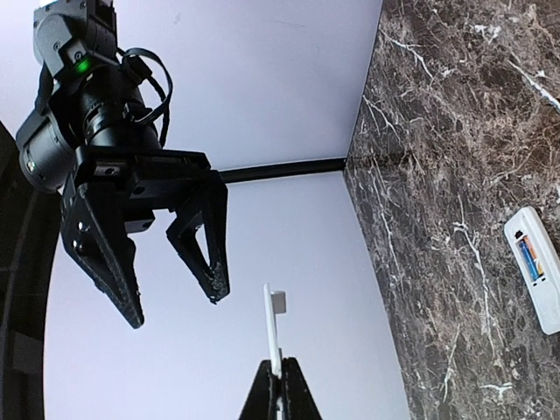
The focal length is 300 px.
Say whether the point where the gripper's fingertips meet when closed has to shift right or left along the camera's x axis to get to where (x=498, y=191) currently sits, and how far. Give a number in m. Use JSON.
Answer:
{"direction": "right", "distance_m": 0.264}

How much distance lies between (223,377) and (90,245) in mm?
590

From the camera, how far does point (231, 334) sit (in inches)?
26.67

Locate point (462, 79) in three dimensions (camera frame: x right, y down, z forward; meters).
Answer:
(0.245, -0.170, 0.308)

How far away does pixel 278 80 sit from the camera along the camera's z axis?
666 millimetres

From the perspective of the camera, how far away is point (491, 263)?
305 mm

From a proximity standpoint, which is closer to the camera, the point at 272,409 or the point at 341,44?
the point at 272,409

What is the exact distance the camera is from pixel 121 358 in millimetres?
629

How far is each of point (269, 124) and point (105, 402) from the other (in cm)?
84.7

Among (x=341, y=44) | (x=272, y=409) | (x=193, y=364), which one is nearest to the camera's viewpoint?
(x=272, y=409)

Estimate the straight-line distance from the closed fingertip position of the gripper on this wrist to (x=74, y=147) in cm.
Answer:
22.3

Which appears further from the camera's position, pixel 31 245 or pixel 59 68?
pixel 31 245

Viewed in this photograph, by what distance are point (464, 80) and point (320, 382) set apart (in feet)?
2.142

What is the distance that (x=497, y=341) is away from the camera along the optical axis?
286 mm

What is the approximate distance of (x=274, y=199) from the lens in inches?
34.99

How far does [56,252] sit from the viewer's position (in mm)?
780

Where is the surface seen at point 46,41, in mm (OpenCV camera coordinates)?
(-172, -129, 158)

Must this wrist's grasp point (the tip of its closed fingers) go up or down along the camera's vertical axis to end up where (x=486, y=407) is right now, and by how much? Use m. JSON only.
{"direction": "down", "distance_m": 0.224}

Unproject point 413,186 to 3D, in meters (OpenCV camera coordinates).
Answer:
(0.248, -0.043, 0.488)

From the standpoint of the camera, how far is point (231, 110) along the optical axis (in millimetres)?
729

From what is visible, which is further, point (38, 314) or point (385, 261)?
point (38, 314)

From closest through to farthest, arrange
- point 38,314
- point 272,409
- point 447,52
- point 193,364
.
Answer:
point 272,409 → point 447,52 → point 193,364 → point 38,314

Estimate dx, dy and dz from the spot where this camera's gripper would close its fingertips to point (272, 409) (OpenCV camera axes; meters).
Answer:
(-0.002, -0.004, -0.028)

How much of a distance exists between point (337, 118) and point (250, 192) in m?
0.335

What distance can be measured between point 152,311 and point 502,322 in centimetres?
74.0

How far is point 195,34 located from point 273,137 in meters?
0.373

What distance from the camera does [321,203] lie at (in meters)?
0.877
